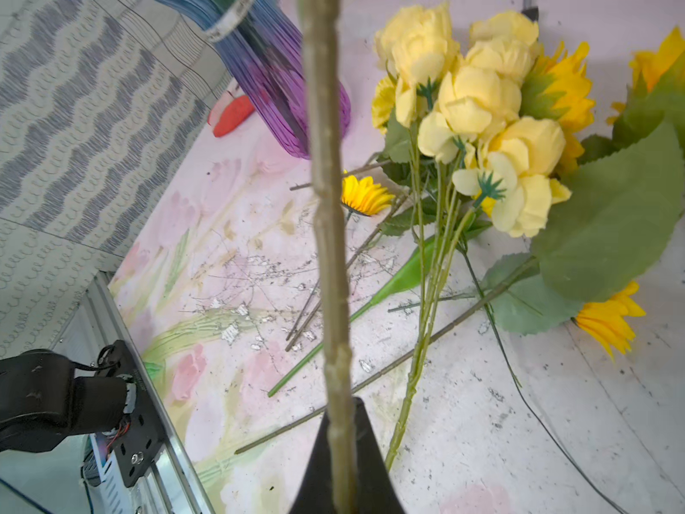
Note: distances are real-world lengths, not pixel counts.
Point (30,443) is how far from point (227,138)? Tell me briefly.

Point (227,138) and point (30,443) are 17.7 inches apart.

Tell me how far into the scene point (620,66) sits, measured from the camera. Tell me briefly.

Point (620,66) appears at a camera distance of 9.5 inches.

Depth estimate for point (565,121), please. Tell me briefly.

From the lens, point (565,121) is about 7.1 inches away.

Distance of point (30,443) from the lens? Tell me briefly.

From the lens, point (30,443) is about 11.8 inches away.

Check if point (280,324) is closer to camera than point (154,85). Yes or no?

yes

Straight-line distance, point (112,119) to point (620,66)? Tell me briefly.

Point (112,119) and point (620,66) are 27.8 inches apart.

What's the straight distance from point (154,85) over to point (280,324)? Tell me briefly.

From point (154,85) to point (280,324) it is 20.1 inches.

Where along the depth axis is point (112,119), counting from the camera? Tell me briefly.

The distance from the camera to point (112,119) is 20.0 inches.

